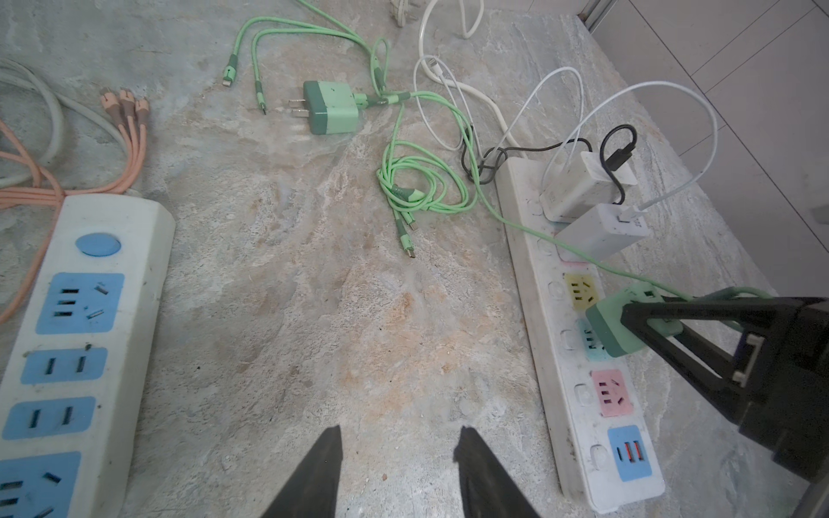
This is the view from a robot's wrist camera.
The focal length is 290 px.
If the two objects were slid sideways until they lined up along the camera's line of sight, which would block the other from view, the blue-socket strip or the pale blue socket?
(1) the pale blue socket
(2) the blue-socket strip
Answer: (2)
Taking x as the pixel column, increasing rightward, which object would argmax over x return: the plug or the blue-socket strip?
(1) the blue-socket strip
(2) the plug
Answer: (2)
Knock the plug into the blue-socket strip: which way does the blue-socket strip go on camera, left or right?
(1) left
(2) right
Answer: (1)
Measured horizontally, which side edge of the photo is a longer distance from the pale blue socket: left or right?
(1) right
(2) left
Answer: (2)
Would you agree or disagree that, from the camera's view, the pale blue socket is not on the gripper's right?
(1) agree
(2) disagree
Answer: (2)
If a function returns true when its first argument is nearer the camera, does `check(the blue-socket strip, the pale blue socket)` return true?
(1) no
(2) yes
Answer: (2)
